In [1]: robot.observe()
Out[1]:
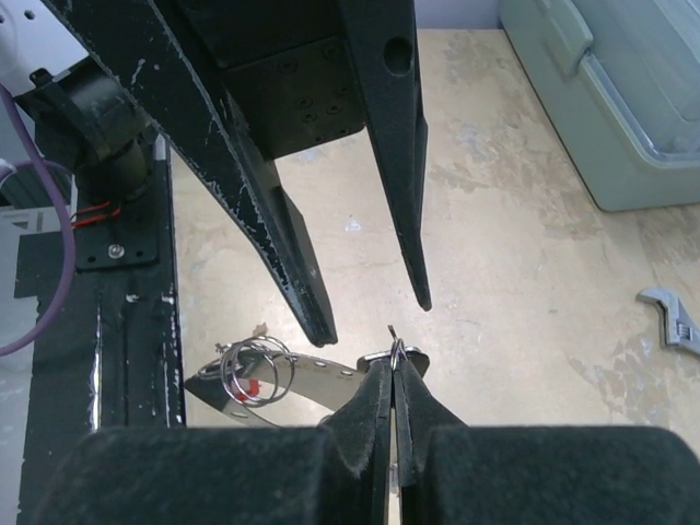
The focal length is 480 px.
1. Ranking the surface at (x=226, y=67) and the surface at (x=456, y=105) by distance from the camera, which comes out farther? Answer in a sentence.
It would be the surface at (x=456, y=105).
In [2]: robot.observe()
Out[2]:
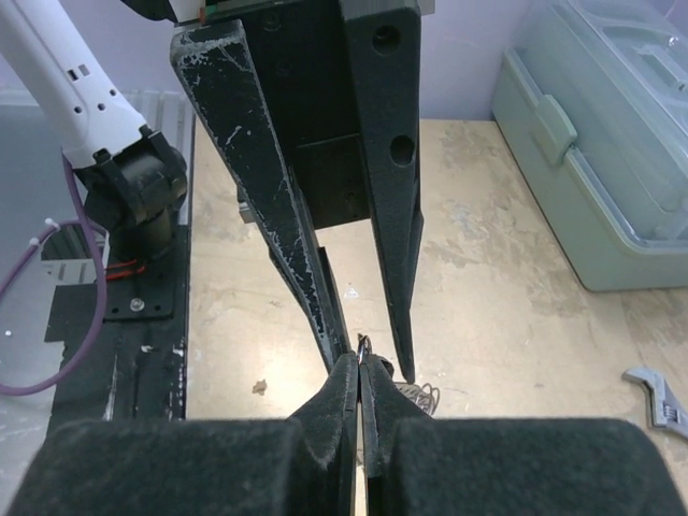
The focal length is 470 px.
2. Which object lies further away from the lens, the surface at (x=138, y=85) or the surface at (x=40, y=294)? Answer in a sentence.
The surface at (x=138, y=85), it's more distant.
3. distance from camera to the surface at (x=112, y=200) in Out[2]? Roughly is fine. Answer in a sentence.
The depth is 43 centimetres.
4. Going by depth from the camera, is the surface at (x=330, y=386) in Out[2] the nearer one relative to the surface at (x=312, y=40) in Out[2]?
yes
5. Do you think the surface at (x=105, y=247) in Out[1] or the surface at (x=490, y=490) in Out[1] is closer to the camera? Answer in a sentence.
The surface at (x=490, y=490) in Out[1] is nearer.
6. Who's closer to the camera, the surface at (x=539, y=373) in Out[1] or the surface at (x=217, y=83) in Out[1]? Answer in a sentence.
The surface at (x=217, y=83) in Out[1] is nearer.
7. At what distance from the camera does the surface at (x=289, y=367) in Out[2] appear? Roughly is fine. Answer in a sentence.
The surface at (x=289, y=367) in Out[2] sits about 48 centimetres away.
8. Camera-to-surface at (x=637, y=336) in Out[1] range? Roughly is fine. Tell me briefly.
Roughly 48 centimetres.
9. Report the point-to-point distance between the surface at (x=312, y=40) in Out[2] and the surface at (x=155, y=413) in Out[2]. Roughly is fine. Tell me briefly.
Approximately 40 centimetres.
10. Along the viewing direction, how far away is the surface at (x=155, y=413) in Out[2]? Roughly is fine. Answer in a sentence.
It's 44 centimetres away.
